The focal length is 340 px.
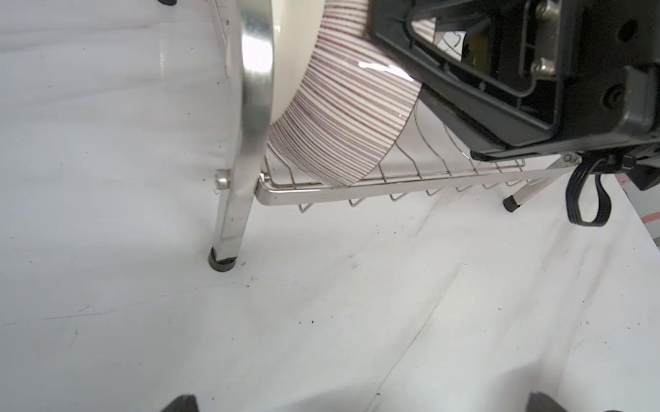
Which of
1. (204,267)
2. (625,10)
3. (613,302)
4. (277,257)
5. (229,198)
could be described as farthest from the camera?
(613,302)

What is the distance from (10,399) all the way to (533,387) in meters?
0.33

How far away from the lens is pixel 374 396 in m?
0.21

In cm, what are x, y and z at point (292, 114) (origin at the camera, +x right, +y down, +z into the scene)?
(-1.5, -3.6, 14.9)

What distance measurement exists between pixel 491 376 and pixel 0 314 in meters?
0.30

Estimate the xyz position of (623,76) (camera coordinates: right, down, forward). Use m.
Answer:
(0.096, -0.040, 0.104)

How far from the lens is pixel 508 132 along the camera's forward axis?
0.445 ft

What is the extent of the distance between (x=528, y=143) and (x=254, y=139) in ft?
0.37

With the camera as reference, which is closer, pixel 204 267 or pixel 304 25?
pixel 304 25

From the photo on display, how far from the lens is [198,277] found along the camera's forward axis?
0.21m

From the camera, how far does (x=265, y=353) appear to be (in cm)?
20.4

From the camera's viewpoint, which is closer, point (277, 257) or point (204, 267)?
point (204, 267)

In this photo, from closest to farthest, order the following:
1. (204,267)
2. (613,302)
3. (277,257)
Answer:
(204,267)
(277,257)
(613,302)

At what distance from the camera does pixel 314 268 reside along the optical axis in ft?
0.79

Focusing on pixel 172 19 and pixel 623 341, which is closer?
pixel 172 19

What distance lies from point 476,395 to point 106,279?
0.830 ft

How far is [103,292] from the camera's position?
0.627 ft

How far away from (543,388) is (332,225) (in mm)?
221

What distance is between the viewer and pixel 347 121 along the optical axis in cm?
14.3

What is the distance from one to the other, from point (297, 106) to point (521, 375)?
270 mm

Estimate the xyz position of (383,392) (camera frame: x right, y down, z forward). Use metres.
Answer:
(0.036, 0.115, 0.217)

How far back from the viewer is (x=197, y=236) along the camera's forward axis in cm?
22.4

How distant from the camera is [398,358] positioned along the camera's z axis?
232mm
